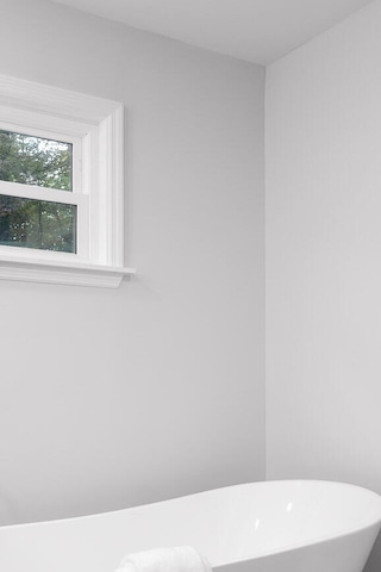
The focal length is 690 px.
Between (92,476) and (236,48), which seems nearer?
(92,476)

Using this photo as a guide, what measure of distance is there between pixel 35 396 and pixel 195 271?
3.13 ft

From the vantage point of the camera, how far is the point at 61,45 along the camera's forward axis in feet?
9.30

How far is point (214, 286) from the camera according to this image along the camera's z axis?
318cm

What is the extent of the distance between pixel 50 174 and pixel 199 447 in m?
1.33

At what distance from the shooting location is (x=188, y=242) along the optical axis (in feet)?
10.2

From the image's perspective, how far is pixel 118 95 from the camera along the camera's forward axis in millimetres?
2971

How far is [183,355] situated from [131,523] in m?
0.82

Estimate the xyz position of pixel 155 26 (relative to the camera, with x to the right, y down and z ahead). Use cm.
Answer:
(-16, -107, 307)

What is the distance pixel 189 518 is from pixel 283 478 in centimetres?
69

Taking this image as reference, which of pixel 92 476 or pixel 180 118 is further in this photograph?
pixel 180 118

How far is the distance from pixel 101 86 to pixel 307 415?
1641 mm

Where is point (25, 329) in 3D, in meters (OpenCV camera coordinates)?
(-0.63, 0.17, 2.59)

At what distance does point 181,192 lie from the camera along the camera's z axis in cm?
312

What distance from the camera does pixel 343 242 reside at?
2979mm

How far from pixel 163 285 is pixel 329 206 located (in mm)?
777

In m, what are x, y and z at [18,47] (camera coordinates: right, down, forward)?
(-0.66, -0.89, 2.72)

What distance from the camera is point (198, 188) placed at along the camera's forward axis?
3179 mm

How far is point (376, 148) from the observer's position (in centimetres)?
288

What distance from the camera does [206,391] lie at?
3.07 meters
